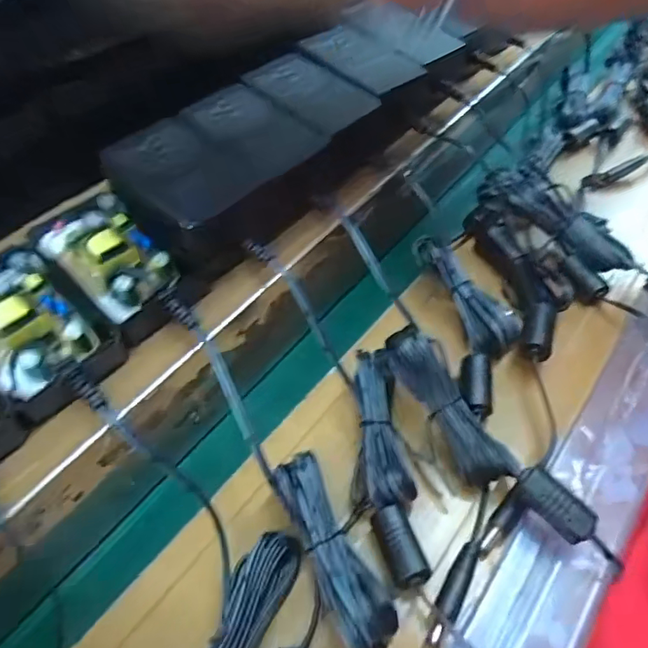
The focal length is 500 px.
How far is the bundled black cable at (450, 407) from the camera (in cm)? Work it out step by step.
Opposite edges: (394, 333), (497, 479)
Actual span ~ 7.6 cm
Span in the image = sqrt((497 - 394)**2 + (479 - 333)**2) = 179 px
Depth = focal length * actual span / span in the image = 500 * 7.6 / 179 = 21.2 cm
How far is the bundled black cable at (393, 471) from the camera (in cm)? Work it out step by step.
Opposite edges: (357, 353), (418, 587)
Actual span ~ 10.0 cm
Span in the image = sqrt((418 - 357)**2 + (587 - 353)**2) = 242 px
Depth = focal length * actual span / span in the image = 500 * 10.0 / 242 = 20.7 cm
